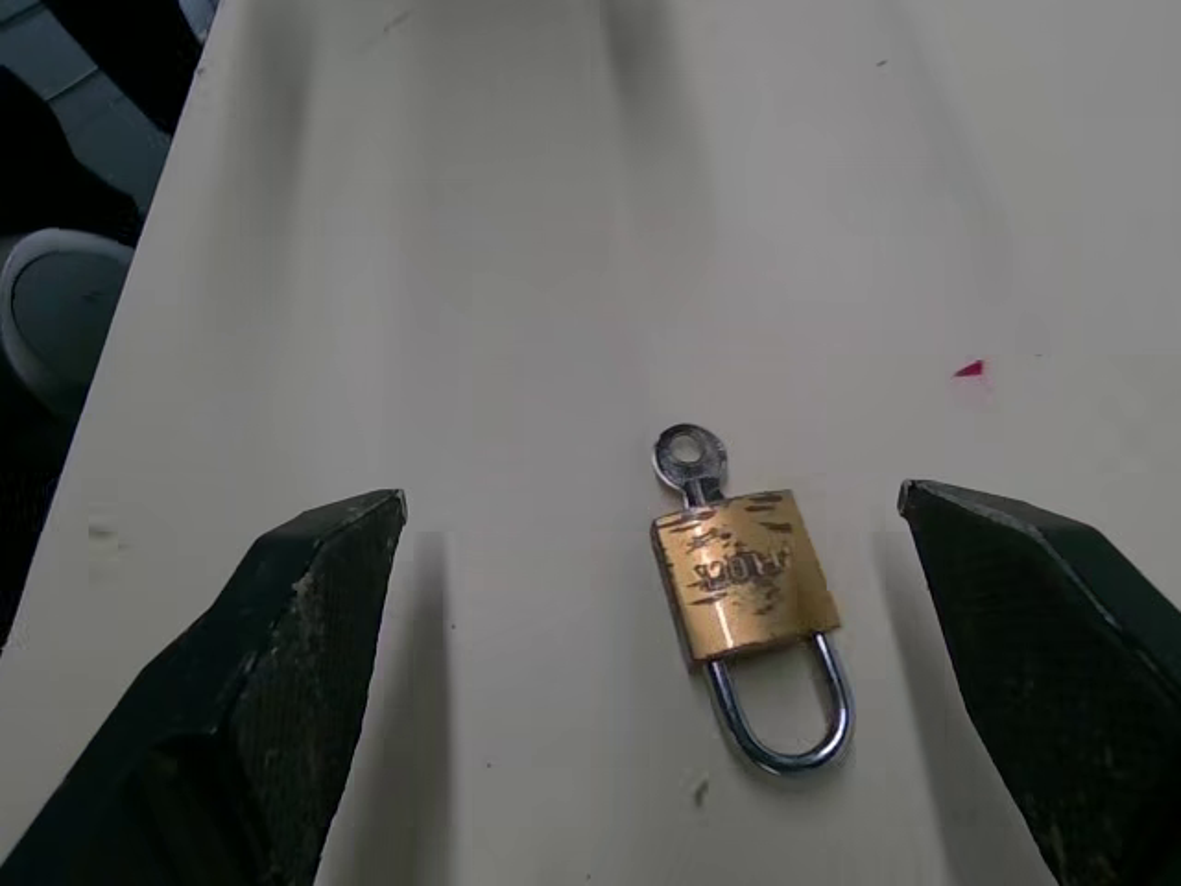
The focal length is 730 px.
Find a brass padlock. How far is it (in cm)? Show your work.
Position in the image: (740, 567)
Edges: (693, 426), (807, 769)
Span in the image = √((807 - 693)² + (769 - 426)²) = 361 px
Real span ≈ 5.7 cm
Distance = focal length · real span / span in the image = 730 · 5.7 / 361 = 11.5 cm
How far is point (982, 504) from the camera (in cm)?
8.5
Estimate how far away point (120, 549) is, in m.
0.124
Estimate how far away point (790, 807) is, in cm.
10.1
